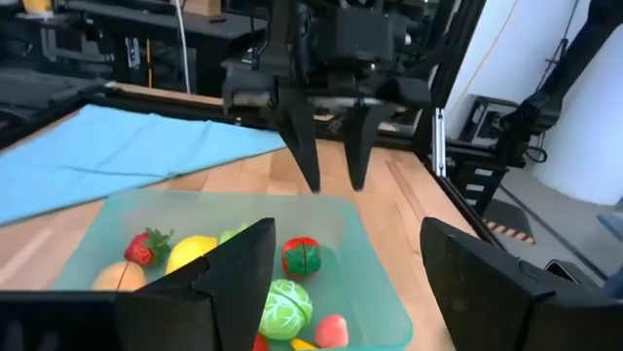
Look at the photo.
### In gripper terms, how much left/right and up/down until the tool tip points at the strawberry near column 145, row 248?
left by 17.5 cm, down by 11.2 cm

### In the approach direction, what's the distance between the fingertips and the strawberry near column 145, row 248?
16.7 cm

